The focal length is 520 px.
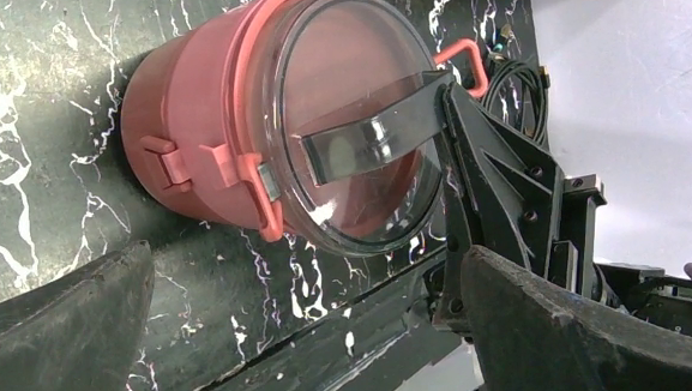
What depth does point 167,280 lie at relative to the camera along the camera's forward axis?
0.397m

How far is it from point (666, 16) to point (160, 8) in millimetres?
650

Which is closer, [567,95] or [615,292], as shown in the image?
[615,292]

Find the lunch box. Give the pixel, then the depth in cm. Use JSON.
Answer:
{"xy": [185, 124], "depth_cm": 27.4}

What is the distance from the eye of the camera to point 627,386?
73mm

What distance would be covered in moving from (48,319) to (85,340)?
0.016m

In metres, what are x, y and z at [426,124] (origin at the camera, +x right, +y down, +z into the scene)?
(0.039, -0.035, 0.260)

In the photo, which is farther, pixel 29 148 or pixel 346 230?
pixel 29 148

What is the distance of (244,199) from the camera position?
0.873 ft

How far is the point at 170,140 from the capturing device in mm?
290

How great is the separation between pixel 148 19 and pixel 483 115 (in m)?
0.260

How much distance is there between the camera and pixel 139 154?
32.7cm

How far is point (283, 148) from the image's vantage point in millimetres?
241

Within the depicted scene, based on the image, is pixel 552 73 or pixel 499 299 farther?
pixel 552 73

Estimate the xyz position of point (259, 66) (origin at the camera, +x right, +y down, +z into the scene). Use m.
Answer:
(-0.041, -0.061, 0.242)

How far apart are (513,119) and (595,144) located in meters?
0.159

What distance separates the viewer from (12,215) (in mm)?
322

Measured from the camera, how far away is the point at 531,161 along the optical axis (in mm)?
297
